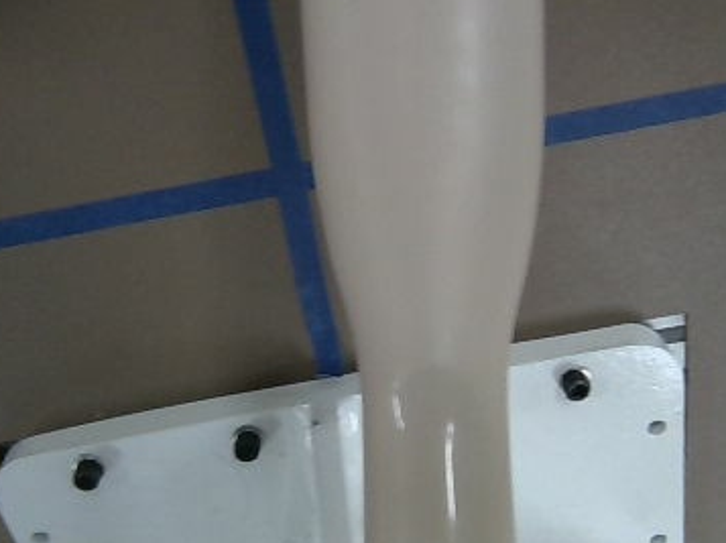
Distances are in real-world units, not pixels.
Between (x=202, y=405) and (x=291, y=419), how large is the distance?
3.4 centimetres

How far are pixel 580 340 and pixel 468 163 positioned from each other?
0.21 m

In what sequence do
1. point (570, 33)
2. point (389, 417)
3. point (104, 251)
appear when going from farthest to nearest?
1. point (104, 251)
2. point (570, 33)
3. point (389, 417)

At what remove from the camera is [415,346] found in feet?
0.44

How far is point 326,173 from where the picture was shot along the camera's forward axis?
0.14 m

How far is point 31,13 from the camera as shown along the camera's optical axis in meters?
0.28

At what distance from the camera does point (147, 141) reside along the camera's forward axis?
0.30m

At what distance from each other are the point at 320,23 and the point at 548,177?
0.18 meters

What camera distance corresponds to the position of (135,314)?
32.6 centimetres

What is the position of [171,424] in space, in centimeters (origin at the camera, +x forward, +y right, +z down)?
(33.7, -6.9, 5.5)

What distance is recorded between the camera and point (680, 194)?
0.32m

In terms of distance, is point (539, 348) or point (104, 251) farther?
point (539, 348)

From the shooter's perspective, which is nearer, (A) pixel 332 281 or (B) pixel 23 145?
(B) pixel 23 145

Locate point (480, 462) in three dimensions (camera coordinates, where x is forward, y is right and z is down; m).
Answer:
(0.132, 0.017, 0.027)

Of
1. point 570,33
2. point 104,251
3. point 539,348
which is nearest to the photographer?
point 570,33

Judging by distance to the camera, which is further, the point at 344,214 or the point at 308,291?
the point at 308,291

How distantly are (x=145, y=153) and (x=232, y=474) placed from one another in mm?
124

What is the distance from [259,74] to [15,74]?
73mm

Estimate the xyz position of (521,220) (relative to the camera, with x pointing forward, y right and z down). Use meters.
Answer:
(0.143, 0.024, -0.008)

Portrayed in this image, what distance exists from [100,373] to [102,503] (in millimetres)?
52

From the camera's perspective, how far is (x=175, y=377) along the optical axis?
33.9 centimetres

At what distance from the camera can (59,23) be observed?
10.98 inches

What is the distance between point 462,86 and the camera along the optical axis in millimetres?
137
